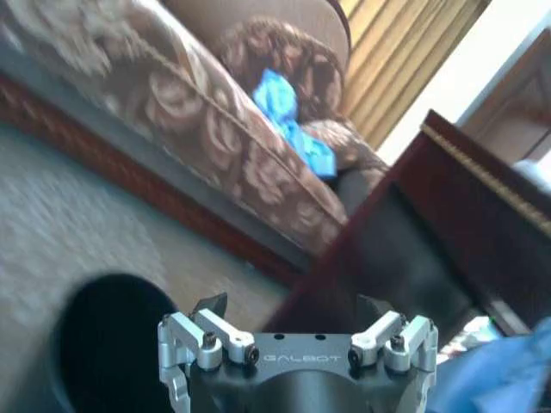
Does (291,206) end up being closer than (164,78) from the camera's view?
No

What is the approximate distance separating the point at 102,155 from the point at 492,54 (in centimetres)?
297.2

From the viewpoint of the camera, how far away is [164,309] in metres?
0.509

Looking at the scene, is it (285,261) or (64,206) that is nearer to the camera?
(64,206)

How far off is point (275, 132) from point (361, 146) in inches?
26.10

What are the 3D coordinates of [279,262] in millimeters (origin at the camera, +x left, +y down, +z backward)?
(2, 182, -1293)

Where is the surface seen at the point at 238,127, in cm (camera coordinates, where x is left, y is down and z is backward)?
(12.6, -19.0, -86.4)

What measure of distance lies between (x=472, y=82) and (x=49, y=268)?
119.38 inches

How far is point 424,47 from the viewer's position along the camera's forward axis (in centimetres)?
300.9

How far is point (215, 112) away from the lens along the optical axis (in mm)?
810

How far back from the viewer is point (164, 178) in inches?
36.24

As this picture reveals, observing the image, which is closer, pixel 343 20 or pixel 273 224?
pixel 273 224

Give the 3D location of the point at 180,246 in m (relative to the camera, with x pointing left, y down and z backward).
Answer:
(0.380, 0.104, -1.069)

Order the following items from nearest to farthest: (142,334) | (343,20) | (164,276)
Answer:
1. (142,334)
2. (164,276)
3. (343,20)

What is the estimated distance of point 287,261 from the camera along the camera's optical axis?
132.1 centimetres

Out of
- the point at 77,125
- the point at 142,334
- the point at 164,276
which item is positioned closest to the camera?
the point at 142,334

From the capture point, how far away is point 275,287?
1.434 metres

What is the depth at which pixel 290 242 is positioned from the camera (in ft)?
4.126

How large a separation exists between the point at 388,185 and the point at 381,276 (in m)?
0.272

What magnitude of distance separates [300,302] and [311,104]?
1100mm

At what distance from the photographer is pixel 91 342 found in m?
0.489

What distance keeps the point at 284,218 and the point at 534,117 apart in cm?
264.7

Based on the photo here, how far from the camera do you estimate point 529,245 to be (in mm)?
526
